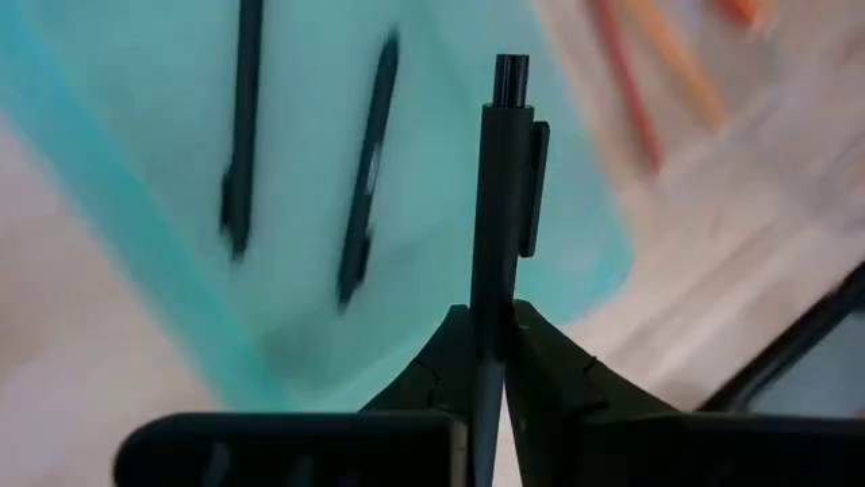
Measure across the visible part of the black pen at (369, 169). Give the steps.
True size ≈ 14.4 cm
Edges: (346, 303), (394, 31)
Apparent size = √((394 − 346)² + (303 − 31)²) = 276 px
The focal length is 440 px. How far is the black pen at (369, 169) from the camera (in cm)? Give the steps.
Depth = focal length × true size ÷ apparent size = 440 × 14.4 ÷ 276 = 23.0 cm
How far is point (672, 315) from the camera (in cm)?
31.2
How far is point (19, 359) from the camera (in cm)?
18.9
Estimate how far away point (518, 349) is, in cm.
7.7
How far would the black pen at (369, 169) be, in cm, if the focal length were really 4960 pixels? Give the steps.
Depth = focal length × true size ÷ apparent size = 4960 × 14.4 ÷ 276 = 258.8 cm
